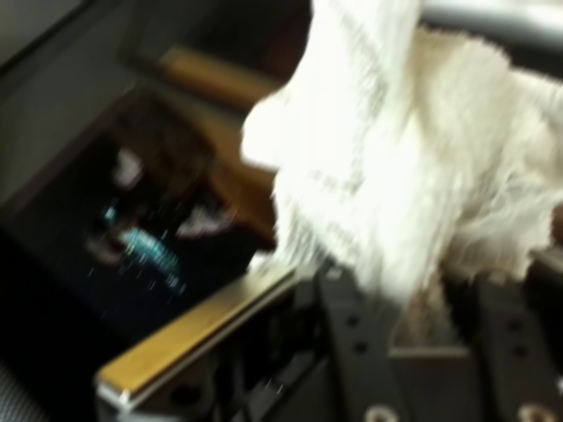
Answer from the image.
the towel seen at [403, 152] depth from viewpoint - 5 inches
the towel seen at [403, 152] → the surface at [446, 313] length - 2 inches
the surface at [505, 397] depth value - 3 inches
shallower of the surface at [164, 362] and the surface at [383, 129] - the surface at [164, 362]
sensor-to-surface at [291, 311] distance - 5 inches
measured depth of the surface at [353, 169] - 5 inches
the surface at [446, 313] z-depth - 5 inches
